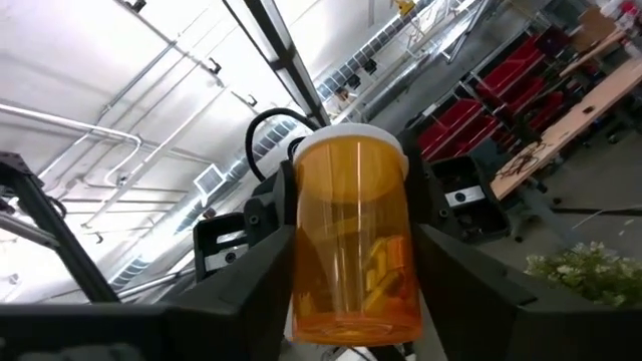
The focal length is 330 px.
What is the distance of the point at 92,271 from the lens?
2.114ft

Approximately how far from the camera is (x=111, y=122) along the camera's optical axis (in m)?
2.64

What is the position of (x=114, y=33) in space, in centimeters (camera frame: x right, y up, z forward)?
(-134.8, 97.0, 208.5)

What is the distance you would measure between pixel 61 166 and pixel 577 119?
3961 millimetres

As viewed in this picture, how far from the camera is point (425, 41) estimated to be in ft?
15.86

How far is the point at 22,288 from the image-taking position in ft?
10.20

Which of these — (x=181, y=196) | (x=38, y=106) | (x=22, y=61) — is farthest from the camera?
(x=181, y=196)

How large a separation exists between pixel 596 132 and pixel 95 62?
5.14m

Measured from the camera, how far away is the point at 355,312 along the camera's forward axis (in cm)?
8.7

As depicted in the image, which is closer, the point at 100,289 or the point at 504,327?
the point at 504,327

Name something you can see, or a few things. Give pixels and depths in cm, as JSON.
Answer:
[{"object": "orange medicine bottle", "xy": [353, 246], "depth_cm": 9.5}]

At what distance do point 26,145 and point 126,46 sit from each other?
1.00 metres

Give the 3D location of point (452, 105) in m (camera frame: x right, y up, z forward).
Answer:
(1.814, 1.065, 4.469)

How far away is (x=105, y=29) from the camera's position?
2022 millimetres

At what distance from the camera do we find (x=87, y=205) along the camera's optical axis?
316.9 cm

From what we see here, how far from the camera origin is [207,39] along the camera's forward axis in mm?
2653

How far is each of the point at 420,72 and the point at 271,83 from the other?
8.196 feet
